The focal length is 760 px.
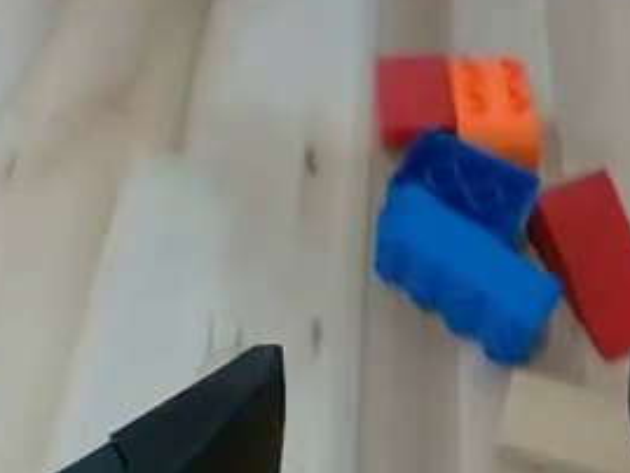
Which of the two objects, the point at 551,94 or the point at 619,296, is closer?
the point at 619,296

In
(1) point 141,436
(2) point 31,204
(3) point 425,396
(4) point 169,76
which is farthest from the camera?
(4) point 169,76

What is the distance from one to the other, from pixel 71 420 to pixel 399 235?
4.84 inches

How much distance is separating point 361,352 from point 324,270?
36 mm

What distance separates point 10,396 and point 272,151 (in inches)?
5.20

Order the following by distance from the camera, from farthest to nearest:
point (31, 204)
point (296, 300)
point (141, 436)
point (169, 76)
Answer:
1. point (169, 76)
2. point (31, 204)
3. point (296, 300)
4. point (141, 436)

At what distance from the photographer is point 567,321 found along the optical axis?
0.866 ft

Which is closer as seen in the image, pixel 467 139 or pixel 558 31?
pixel 467 139

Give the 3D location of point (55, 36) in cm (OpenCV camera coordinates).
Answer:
(-11.5, -8.9, 35.2)

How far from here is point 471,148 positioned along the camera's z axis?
281 millimetres

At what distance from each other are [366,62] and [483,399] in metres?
0.162

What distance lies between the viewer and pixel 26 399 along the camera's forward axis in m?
0.259

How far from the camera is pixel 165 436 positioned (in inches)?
3.04

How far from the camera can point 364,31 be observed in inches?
13.71

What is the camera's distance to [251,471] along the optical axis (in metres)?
0.088

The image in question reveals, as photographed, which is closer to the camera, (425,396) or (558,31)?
(425,396)

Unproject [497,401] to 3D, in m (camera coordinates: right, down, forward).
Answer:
(0.062, 0.056, 0.250)

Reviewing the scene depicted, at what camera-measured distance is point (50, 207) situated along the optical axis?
0.986ft

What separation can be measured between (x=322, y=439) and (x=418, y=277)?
0.062 meters

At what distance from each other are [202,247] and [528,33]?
18.0 cm

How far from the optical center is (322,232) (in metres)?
0.290

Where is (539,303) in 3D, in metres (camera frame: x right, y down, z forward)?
(0.071, 0.021, 0.234)

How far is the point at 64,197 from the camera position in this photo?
0.994ft
